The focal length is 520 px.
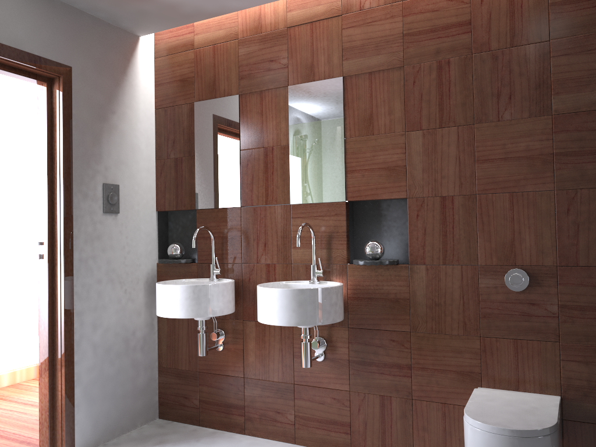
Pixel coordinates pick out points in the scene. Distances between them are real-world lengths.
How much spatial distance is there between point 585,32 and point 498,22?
35 centimetres

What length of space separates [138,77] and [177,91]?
24 cm

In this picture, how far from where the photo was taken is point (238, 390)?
289 cm

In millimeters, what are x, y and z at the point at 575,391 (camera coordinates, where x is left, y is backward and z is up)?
(-1139, -2120, -690)

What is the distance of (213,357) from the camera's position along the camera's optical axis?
2970 mm

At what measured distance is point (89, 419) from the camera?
8.89 ft

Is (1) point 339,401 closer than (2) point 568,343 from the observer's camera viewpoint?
No

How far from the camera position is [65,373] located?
8.48ft

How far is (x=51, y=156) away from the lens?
2.64 metres

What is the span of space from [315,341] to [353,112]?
1.18 meters

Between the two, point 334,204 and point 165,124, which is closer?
point 334,204

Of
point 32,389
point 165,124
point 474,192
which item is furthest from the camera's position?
point 32,389

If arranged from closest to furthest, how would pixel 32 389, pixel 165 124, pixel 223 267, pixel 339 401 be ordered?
pixel 339 401 < pixel 223 267 < pixel 165 124 < pixel 32 389

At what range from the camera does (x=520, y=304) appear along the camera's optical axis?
87.7 inches

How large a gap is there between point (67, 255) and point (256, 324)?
104 cm

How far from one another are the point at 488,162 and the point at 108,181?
1984 mm

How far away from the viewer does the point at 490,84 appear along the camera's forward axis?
2.29 m

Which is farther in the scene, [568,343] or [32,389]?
[32,389]

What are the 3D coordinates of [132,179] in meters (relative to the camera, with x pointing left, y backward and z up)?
(0.97, -3.03, 0.26)

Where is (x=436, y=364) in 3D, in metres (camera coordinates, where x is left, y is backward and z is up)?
(-0.64, -2.39, -0.65)

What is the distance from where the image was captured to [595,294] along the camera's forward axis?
209cm

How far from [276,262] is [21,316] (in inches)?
98.0

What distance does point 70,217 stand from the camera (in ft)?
8.66
